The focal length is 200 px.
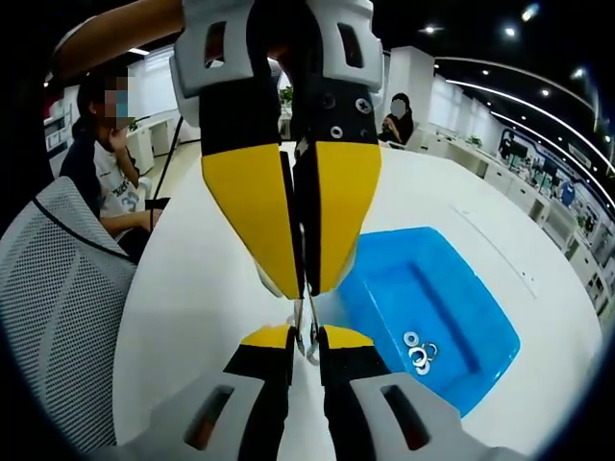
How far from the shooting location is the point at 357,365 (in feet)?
0.216

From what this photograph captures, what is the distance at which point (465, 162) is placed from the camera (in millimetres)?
2381

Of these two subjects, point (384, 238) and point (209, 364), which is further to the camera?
point (384, 238)

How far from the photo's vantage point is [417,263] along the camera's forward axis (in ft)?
0.699

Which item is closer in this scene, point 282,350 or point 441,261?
point 282,350

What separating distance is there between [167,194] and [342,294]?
7.606 feet

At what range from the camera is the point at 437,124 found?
11.847 feet

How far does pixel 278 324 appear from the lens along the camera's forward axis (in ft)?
0.517

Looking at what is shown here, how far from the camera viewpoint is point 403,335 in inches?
5.91

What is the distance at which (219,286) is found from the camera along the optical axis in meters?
0.180

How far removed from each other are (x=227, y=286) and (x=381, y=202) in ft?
0.939

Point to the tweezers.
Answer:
(314, 321)

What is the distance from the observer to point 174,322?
140 mm

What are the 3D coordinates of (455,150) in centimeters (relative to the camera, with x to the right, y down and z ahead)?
(218.8, -126.8, 226.8)

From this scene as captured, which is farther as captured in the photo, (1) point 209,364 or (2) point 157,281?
(2) point 157,281

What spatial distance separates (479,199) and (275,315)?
2.135 feet

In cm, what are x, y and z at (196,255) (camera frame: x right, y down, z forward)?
(-13.0, 2.4, 20.8)

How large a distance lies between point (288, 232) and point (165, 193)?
2.425m
